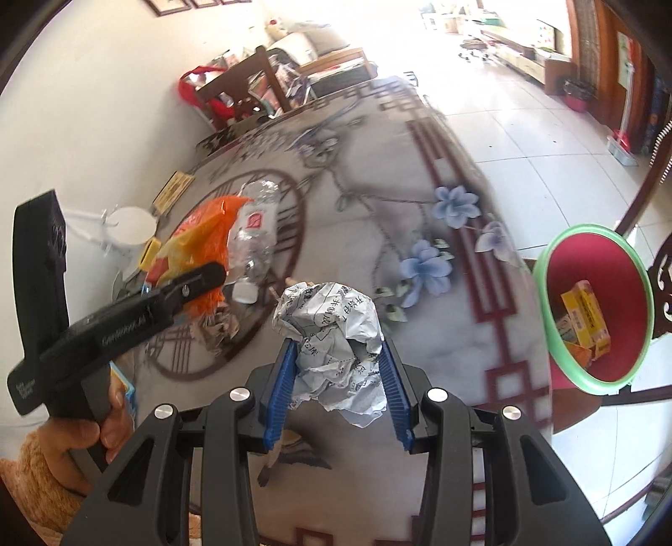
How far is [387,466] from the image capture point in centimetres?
18.1

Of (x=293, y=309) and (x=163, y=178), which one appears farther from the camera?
(x=163, y=178)

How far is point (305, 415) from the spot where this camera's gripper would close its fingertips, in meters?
0.14

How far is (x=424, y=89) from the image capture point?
1742 millimetres

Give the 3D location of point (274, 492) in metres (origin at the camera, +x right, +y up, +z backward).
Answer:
(-0.066, -0.223, -0.202)

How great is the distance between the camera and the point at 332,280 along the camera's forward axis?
0.29 meters

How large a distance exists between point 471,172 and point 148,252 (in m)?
0.68

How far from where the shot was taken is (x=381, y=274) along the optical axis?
0.877 ft

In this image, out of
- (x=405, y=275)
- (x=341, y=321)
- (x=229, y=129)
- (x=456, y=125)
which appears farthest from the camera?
(x=456, y=125)

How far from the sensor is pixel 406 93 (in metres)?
0.42

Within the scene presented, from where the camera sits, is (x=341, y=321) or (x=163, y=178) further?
(x=163, y=178)

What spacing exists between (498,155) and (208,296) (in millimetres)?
1623

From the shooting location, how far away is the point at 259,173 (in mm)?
472

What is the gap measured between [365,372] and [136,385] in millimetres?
512

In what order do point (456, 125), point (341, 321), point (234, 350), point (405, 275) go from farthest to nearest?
point (456, 125) > point (234, 350) > point (405, 275) > point (341, 321)

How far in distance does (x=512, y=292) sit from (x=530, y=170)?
1.39m

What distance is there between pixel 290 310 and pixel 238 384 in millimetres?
219

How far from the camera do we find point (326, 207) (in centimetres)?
34.5

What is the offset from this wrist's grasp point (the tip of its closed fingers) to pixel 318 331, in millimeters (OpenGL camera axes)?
(-9, 15, 18)

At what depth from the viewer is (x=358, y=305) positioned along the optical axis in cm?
11.3

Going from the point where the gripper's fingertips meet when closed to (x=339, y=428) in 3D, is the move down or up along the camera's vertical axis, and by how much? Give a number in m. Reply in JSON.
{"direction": "down", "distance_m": 0.100}

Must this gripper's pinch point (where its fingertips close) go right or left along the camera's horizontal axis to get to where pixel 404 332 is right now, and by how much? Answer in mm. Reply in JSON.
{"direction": "right", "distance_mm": 62}

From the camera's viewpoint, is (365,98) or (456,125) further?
(456,125)

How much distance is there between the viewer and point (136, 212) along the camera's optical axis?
0.56 m

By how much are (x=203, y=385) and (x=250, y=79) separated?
3.668 feet

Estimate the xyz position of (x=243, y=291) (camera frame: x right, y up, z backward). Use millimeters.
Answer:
(-114, -11, -303)

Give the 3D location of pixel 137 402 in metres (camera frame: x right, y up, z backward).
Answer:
(-0.387, -0.232, -0.350)
